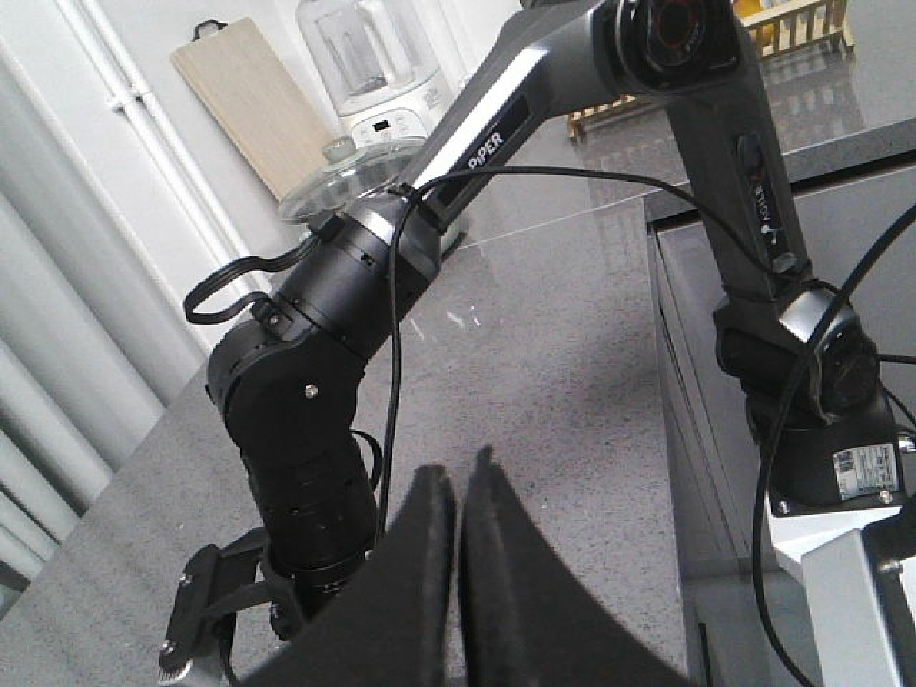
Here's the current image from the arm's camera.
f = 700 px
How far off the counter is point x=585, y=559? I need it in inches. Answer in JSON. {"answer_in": 0.0}
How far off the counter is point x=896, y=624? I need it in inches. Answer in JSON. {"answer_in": 1.0}
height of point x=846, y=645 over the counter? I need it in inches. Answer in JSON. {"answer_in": 0.7}
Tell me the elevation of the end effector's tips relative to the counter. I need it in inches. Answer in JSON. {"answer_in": 11.8}
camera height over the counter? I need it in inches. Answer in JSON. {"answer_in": 15.0}
